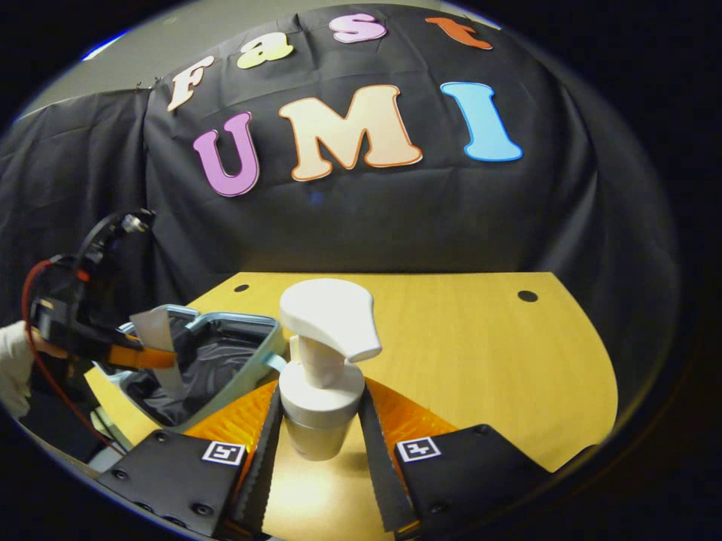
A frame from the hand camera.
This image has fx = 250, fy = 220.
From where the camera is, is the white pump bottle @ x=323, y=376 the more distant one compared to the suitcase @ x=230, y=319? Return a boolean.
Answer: False
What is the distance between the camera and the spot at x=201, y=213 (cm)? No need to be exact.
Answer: 77 cm.
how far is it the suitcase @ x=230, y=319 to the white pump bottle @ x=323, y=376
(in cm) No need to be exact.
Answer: 47 cm.
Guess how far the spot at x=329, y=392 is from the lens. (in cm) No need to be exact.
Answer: 10 cm.
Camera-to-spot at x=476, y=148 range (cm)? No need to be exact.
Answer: 53 cm.
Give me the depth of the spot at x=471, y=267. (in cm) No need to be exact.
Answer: 67 cm.
